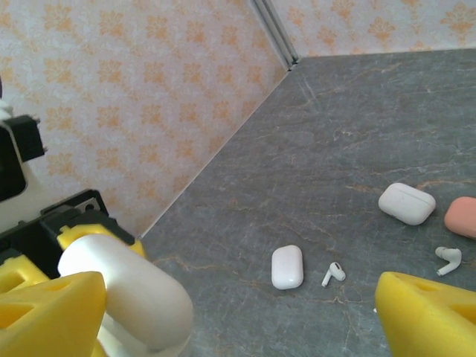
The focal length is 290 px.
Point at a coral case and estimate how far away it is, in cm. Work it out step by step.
Location: (462, 217)
Edge pixels: (460, 197), (460, 234)
Size in pixels = 234 − 197 = 37 px
Physical size ≈ 4.2 cm
Distance = focal length × physical size / size in pixels = 290 × 4.2 / 37 = 32.9 cm
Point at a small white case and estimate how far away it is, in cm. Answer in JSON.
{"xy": [287, 266], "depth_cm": 39.0}
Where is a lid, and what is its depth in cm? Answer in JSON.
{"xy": [126, 297], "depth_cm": 9.4}
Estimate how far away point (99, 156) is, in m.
0.652
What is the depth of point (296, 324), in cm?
35.5
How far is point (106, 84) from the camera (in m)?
0.620
